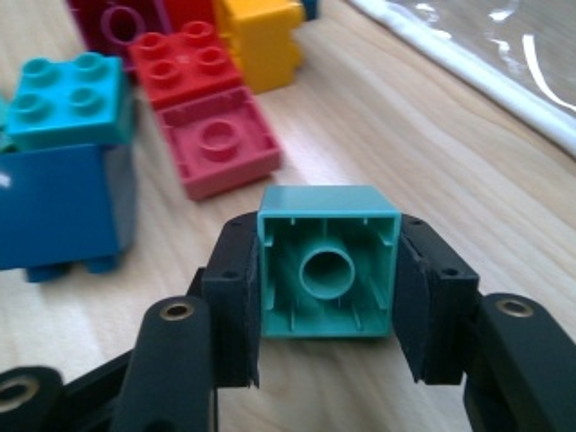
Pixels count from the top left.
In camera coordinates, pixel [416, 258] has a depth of 74 millimetres.
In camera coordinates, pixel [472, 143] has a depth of 138 millimetres.
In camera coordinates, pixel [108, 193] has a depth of 100 millimetres.
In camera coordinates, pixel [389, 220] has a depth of 82 millimetres.
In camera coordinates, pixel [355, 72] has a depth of 158 millimetres.
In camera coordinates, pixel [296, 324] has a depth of 88 millimetres.
